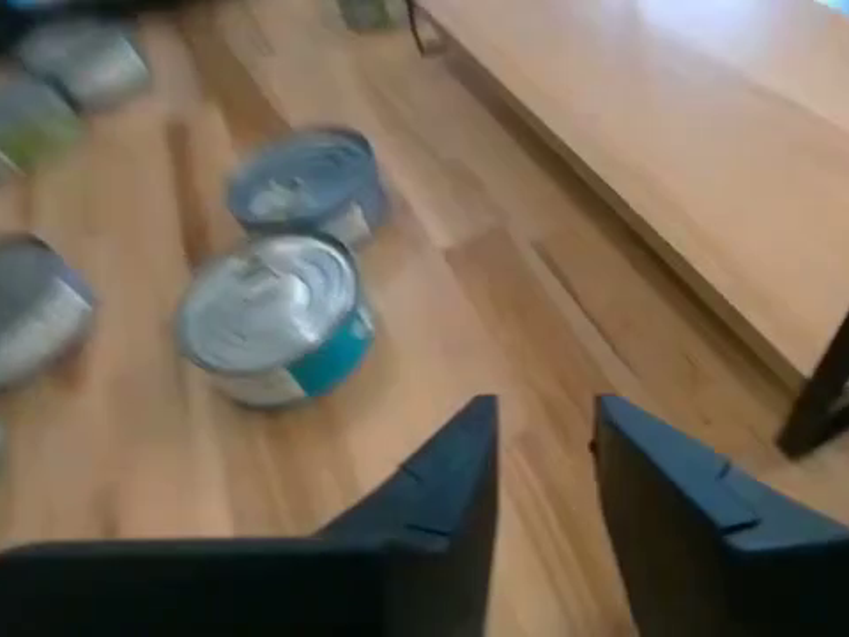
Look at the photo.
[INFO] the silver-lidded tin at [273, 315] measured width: 3.1 inches.
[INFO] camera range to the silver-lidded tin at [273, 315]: 10.0 inches.
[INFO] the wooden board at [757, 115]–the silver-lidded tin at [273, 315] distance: 9.8 inches.
